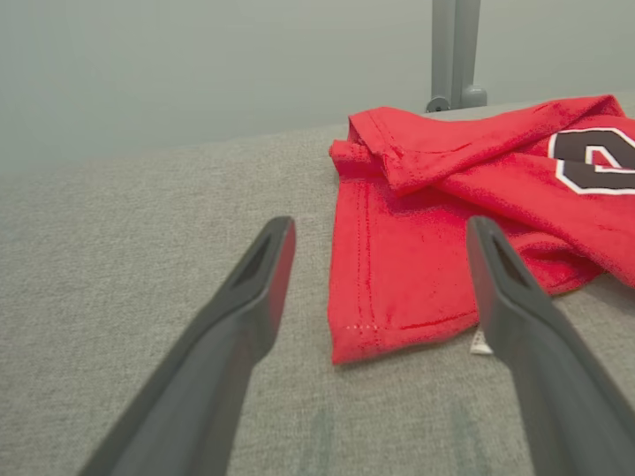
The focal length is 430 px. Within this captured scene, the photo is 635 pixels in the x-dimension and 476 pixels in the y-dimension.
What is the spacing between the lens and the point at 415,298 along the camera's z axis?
0.554ft

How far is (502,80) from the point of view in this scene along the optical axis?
59.6cm

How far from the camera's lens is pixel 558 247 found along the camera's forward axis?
16.6 cm

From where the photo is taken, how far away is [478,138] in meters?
0.210

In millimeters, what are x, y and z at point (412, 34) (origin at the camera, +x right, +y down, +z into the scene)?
(125, -267, 541)

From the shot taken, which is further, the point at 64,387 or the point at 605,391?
the point at 64,387

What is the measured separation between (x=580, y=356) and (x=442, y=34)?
0.568m

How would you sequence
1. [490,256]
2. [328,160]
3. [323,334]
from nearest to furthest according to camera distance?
[490,256] → [323,334] → [328,160]

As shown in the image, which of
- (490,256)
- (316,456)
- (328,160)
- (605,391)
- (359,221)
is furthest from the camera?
(328,160)

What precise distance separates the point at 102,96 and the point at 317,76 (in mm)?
268

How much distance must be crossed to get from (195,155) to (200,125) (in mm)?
314

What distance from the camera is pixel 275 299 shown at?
91 mm

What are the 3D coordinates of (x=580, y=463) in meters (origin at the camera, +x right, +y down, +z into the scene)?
(0.037, 0.032, 0.058)

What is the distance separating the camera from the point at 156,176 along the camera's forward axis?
284mm

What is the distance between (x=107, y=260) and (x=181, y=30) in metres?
0.381

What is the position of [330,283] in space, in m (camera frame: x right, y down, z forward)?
(0.006, 0.019, 0.181)

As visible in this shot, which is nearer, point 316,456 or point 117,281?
point 316,456

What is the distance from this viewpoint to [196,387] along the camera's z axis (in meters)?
0.071

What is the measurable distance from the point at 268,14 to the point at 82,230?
1.221ft

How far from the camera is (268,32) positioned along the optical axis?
1.702ft

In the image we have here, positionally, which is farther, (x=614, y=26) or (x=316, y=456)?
(x=614, y=26)

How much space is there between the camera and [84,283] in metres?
0.219

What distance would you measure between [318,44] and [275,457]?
1.645 ft
